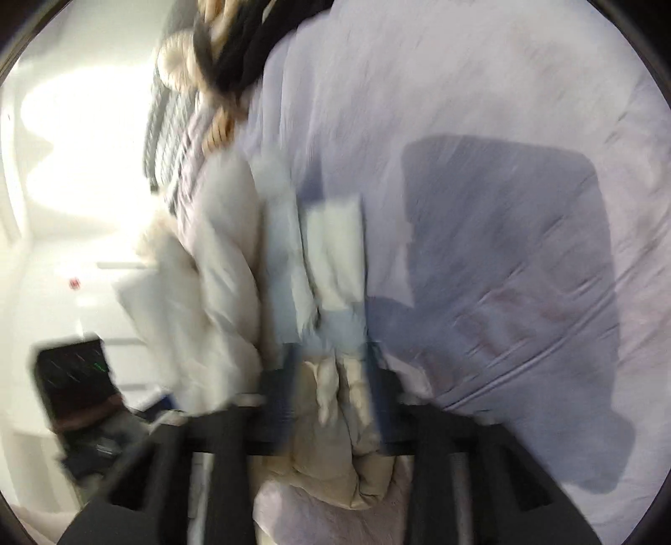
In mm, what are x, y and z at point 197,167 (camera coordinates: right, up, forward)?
(-555, 494, 890)

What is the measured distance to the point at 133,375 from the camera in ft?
4.63

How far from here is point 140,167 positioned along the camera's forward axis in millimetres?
1256

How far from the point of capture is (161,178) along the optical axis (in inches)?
53.55

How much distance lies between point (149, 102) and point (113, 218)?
123.7 centimetres

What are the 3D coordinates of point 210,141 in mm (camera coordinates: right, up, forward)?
(-269, 325, 465)

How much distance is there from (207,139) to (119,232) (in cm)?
216.3

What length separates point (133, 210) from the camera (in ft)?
5.51

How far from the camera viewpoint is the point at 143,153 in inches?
46.33

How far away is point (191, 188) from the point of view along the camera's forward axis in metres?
1.04

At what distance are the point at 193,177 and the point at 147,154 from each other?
71.6cm

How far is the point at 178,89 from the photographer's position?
91.0 centimetres

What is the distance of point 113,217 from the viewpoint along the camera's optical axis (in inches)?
64.86

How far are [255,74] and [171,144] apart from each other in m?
1.33

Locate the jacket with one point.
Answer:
(226, 268)
